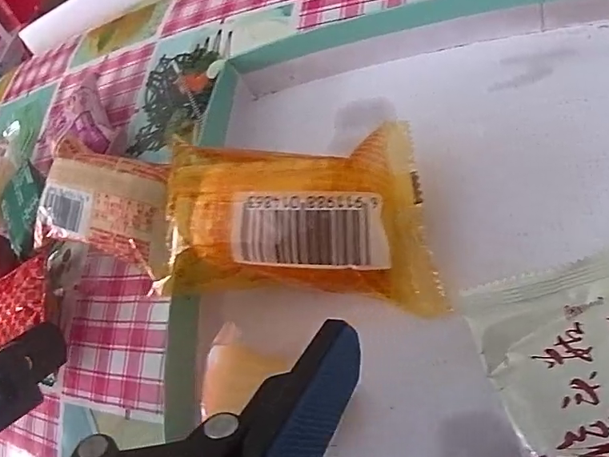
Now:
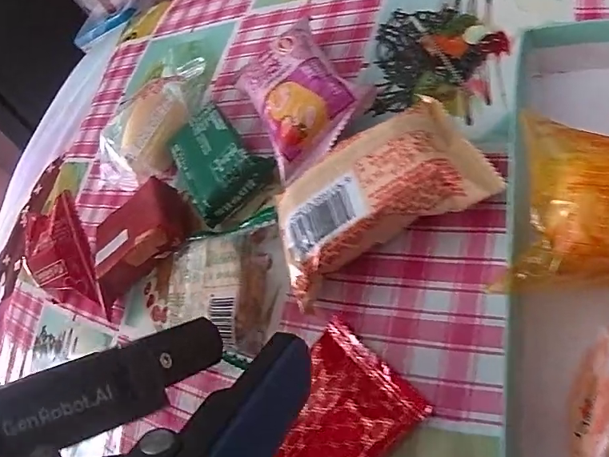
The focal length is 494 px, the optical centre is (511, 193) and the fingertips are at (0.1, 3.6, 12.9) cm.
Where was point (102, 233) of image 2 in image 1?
out of view
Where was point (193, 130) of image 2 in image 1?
[14, 185]
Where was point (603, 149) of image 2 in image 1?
[208, 159]
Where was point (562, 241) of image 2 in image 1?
[173, 249]
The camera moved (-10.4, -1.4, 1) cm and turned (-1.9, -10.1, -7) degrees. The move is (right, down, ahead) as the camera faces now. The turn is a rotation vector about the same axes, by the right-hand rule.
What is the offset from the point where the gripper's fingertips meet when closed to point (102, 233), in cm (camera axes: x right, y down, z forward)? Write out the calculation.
In image 1: out of view, so can't triangulate
Depth by eye ≈ 22.1 cm
Right of the camera ≈ -24.7 cm
Down from the camera ≈ 2.4 cm
From the fingertips = (right, down, depth) - fingertips = (-24.7, 2.4, 22.1) - (0.1, 3.6, 12.9) = (-24.8, -1.2, 9.2) cm
Between the fingers? no
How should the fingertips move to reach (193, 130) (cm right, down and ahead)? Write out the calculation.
In image 1: (14, 185)
Lens distortion: too large to triangulate
Depth by eye ≈ 24.8 cm
Right of the camera ≈ -19.0 cm
Down from the camera ≈ -3.8 cm
From the fingertips = (right, down, depth) - fingertips = (-19.0, -3.8, 24.8) - (0.1, 3.6, 12.9) = (-19.1, -7.4, 11.9) cm
Between the fingers? no
